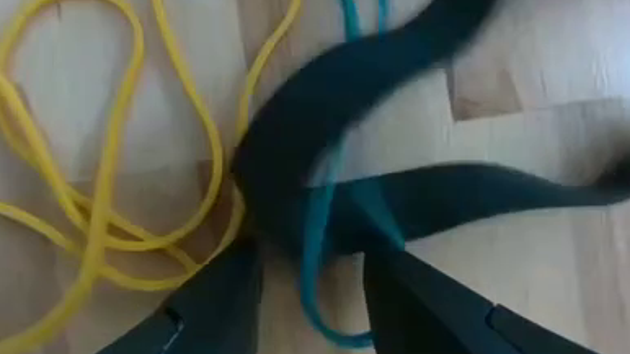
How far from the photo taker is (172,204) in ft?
0.342

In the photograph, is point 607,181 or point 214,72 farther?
point 607,181

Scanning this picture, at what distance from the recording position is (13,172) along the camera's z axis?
0.097 metres

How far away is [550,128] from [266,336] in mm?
78

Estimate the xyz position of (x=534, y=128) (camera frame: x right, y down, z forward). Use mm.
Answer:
(49, -11, 123)

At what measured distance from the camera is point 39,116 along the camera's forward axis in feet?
0.322

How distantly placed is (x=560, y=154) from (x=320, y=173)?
0.057 metres

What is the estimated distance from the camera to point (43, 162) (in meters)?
0.098

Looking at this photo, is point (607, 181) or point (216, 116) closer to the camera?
point (216, 116)

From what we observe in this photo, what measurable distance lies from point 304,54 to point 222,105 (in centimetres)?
2.0

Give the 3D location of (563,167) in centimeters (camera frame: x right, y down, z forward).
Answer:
(5.6, -0.2, 12.5)

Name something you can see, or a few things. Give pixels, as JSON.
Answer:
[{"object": "black band", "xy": [438, 33]}, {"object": "blue band", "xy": [322, 227]}, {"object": "yellow band", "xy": [62, 146]}]

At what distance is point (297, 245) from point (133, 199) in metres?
0.034

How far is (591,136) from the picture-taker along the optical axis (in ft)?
0.416

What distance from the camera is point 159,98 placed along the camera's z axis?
0.340ft

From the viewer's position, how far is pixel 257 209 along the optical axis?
10.6cm

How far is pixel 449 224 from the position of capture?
117 mm

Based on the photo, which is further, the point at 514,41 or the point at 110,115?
the point at 514,41
